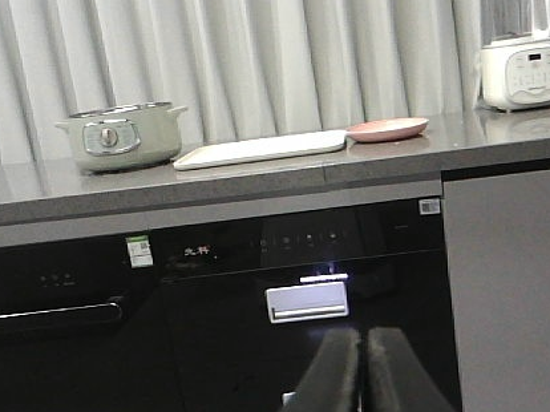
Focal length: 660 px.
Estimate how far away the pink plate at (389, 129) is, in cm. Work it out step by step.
Physical size ≈ 18.0 cm
Endpoints: (347, 133), (425, 126)
Size in pixels = √((425 − 347)² + (133 − 126)²) = 78 px
Distance = focal length × physical size ÷ size in pixels = 660 × 18.0 ÷ 78 = 152.3 cm
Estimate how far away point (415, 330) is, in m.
1.38
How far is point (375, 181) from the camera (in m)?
1.29
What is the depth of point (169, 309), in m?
1.37
